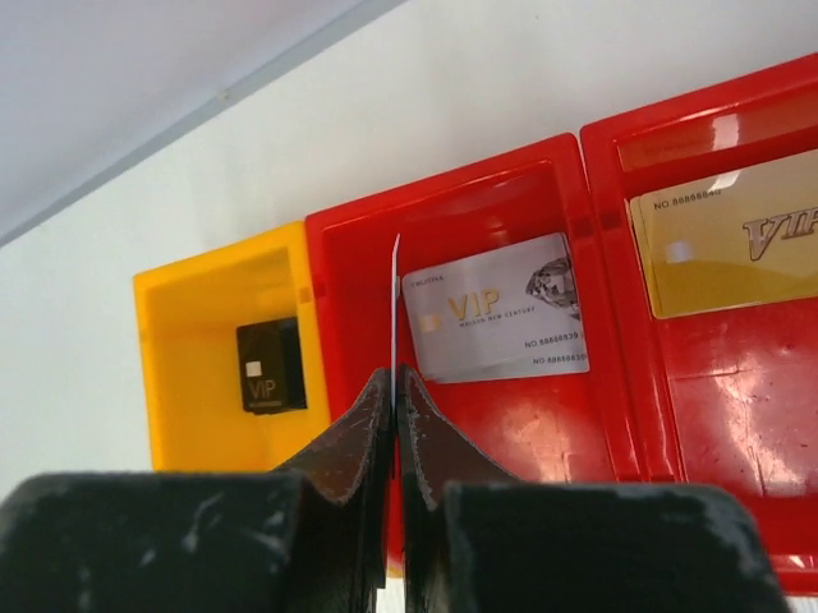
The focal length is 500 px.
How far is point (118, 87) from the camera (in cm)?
34.2
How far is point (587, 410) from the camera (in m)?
0.24
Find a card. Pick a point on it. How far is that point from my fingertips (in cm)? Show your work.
Where the fingertips would meet: at (396, 378), depth ≈ 14.9 cm
Card: at (729, 239), depth ≈ 19.9 cm
Ahead = object depth − fingertip depth = 19.9 − 14.9 = 5.0 cm
Right of the fingertips ≈ 13.3 cm
Down from the fingertips ≈ -4.9 cm
Distance = √(ahead² + right² + down²) = √(5.0² + 13.3² + (-4.9)²) = 15.0 cm
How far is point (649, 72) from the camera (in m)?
0.24
